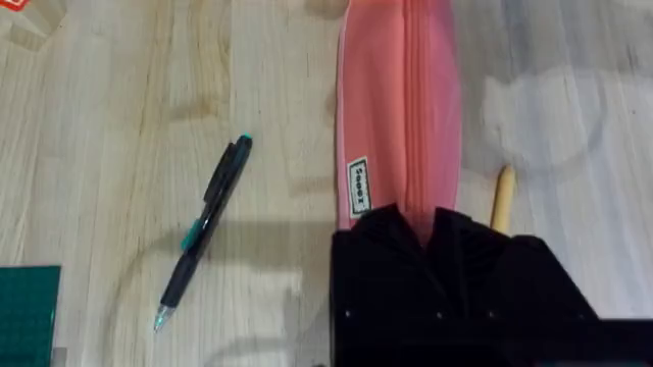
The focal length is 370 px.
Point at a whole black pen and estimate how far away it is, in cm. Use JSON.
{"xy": [202, 233], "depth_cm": 25.9}
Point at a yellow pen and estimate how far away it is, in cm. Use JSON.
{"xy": [501, 199], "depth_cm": 27.8}
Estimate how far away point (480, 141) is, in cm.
29.2
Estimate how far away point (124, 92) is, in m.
0.283
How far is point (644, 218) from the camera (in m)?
0.287
